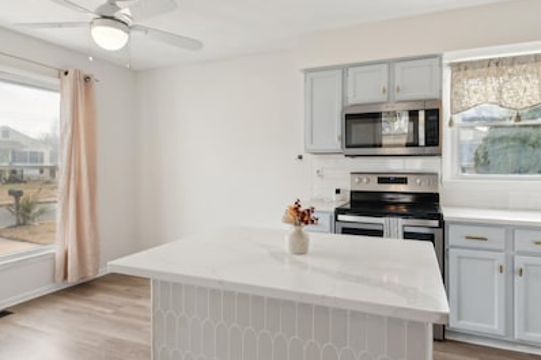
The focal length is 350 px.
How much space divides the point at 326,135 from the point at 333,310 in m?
2.33

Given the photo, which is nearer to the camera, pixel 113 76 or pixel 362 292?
pixel 362 292

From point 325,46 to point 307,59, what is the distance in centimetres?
20

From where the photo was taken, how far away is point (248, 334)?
4.36ft

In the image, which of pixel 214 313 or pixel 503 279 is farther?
pixel 503 279

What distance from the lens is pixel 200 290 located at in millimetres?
1398

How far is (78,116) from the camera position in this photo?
3735mm

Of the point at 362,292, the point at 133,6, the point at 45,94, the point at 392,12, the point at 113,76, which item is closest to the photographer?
the point at 362,292

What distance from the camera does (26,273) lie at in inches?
136

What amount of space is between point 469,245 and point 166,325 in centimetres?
228

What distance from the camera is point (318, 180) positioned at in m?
3.69

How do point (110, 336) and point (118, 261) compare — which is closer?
point (118, 261)

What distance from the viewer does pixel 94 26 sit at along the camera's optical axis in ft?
6.70

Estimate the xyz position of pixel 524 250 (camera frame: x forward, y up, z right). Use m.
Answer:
(2.57, -0.50, 1.79)

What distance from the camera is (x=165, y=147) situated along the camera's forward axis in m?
4.62

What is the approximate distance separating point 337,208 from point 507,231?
1225 mm

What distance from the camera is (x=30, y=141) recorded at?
3.56 m

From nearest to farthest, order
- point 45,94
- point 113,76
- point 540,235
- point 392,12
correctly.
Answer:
point 540,235, point 392,12, point 45,94, point 113,76

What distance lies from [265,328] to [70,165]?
326 centimetres

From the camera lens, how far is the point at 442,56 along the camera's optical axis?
299 centimetres

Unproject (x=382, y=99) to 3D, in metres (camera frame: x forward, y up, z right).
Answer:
(3.13, 0.71, 0.98)

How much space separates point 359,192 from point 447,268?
3.37 feet

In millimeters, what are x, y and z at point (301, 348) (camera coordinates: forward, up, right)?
(1255, -591, 105)
